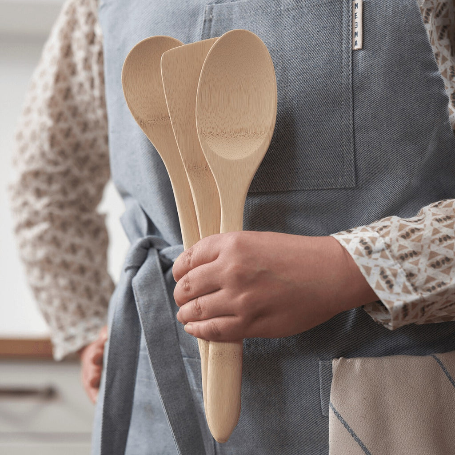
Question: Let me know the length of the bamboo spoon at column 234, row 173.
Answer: 11.8 in

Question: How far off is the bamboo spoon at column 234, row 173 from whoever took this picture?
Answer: 19.5 in

